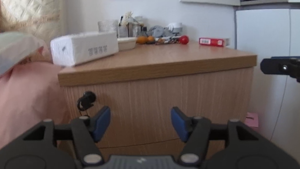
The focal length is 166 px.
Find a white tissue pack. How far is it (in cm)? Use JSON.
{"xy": [86, 49], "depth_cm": 31.4}
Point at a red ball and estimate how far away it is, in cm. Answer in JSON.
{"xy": [184, 39], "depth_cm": 51.5}
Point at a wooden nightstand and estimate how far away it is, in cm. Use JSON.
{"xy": [166, 61], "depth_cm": 28.2}
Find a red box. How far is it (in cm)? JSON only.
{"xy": [214, 41], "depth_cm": 44.4}
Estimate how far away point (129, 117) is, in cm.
30.2
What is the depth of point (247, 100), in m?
0.33
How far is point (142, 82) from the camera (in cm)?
28.7
